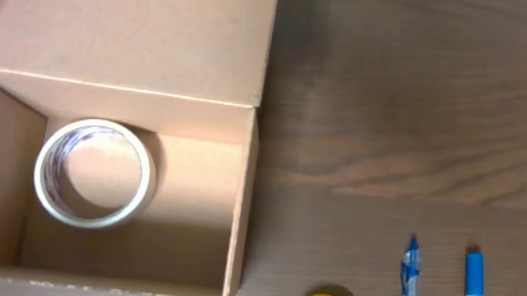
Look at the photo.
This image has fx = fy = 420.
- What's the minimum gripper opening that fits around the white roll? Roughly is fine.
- 9 centimeters
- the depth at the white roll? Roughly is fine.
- 35 centimeters
